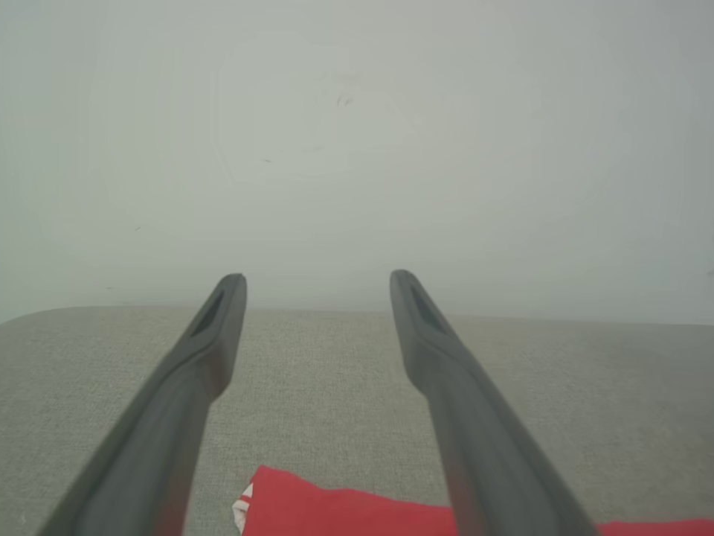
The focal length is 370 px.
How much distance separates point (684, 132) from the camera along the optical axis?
1.936 ft

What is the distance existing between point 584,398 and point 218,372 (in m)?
0.390

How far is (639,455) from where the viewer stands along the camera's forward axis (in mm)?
304

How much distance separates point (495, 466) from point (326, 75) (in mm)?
543

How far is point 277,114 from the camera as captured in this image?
51.9cm

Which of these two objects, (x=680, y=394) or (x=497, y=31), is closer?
(x=680, y=394)

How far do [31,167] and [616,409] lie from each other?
816 millimetres

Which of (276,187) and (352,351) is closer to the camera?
(352,351)

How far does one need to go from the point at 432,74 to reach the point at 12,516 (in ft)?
2.047

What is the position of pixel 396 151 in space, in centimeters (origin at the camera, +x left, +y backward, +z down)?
(-5.9, -55.7, -17.9)

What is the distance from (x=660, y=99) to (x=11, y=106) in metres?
0.979

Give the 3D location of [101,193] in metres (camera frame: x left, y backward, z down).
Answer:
(0.403, -0.544, -0.118)

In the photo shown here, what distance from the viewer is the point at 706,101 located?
1.877 feet

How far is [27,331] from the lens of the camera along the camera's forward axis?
394 mm

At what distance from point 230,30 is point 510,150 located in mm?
444

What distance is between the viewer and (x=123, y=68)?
473 millimetres

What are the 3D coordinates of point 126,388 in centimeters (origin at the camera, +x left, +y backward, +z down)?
(20.8, -31.8, 10.9)

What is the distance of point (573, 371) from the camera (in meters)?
0.402

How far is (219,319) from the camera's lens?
0.264ft

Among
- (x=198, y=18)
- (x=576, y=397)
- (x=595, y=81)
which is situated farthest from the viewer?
(x=595, y=81)

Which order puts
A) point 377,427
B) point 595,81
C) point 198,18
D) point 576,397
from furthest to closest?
point 595,81 > point 198,18 > point 576,397 > point 377,427

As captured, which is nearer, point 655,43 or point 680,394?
point 680,394

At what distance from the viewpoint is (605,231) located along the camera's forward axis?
2.132 feet
